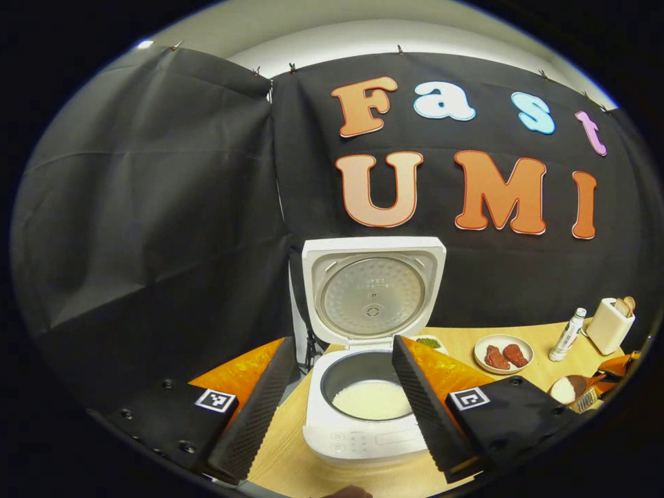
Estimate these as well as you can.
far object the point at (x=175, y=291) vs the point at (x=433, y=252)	The point at (x=175, y=291).
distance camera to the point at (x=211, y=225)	0.62 meters.
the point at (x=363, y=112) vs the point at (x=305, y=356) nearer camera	The point at (x=363, y=112).
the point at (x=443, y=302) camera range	0.71 meters.
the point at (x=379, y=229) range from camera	0.80 meters.
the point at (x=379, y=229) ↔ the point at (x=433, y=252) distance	0.49 meters.
